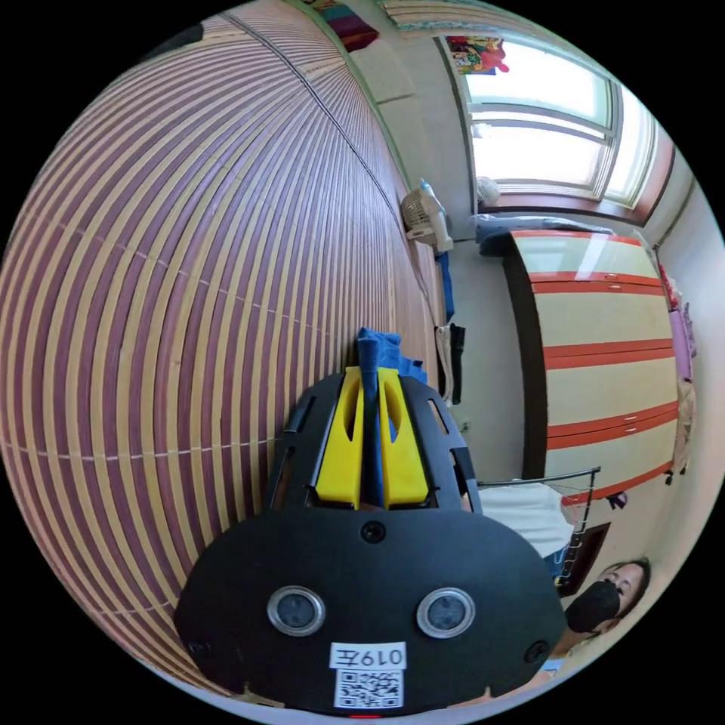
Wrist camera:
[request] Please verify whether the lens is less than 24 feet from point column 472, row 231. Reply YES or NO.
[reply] YES
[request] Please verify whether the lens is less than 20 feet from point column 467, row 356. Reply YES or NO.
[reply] YES
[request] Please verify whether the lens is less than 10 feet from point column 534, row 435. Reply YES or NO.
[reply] YES
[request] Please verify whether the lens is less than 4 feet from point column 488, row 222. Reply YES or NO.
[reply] NO
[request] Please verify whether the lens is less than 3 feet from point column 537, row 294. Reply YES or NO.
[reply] NO
